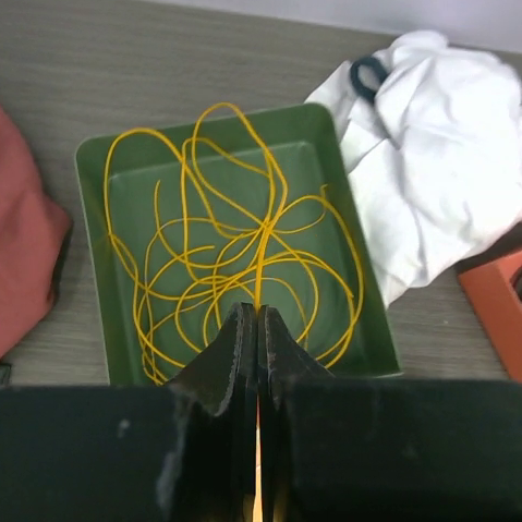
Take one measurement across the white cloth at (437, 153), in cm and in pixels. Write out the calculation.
Physical span ≈ 17.6 cm
Endpoints: (385, 49), (484, 248)
Span in pixels = sqrt((484 - 385)^2 + (248 - 49)^2) = 222 px
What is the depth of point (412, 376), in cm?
33.7
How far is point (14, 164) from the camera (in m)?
0.293
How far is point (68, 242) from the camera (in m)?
0.333
